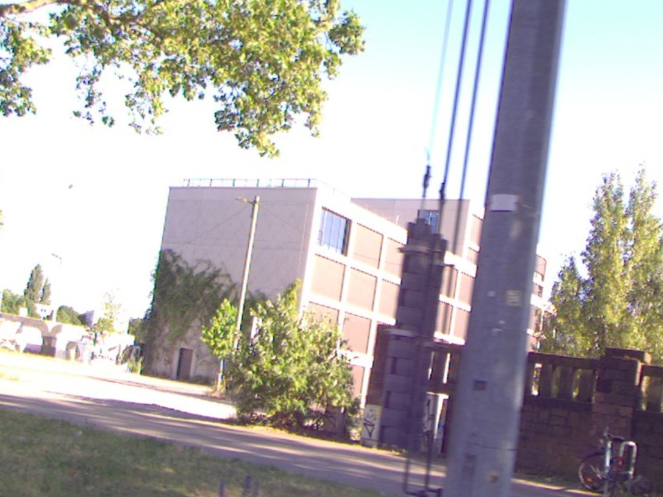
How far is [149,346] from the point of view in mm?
65234

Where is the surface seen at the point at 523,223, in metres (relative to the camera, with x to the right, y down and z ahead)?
(1.42, -0.17, 6.13)

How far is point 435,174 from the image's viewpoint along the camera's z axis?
661cm

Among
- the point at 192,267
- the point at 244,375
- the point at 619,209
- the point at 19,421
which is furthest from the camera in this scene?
the point at 192,267

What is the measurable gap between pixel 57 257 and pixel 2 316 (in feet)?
22.2

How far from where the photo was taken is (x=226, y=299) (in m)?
62.0

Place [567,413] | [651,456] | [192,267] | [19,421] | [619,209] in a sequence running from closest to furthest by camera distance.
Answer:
1. [19,421]
2. [651,456]
3. [567,413]
4. [619,209]
5. [192,267]

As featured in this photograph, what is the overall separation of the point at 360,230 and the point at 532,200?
58290 millimetres

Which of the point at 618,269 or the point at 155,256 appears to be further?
the point at 155,256

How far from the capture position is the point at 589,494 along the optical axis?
487 inches

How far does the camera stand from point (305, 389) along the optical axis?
1662 centimetres

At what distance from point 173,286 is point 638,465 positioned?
2140 inches

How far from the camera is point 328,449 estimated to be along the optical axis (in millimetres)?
14433

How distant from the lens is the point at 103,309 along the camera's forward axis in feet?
200

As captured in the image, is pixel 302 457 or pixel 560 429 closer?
pixel 302 457

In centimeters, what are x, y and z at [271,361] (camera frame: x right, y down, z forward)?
(-121, 225, 1705)

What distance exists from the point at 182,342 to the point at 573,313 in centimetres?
4240

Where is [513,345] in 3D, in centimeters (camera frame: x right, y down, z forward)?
(134, 69, 599)

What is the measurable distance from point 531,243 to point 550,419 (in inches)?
375

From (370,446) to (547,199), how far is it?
10.9m

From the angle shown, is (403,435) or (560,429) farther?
(560,429)

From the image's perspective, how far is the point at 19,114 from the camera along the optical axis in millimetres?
22649

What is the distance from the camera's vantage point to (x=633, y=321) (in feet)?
89.9
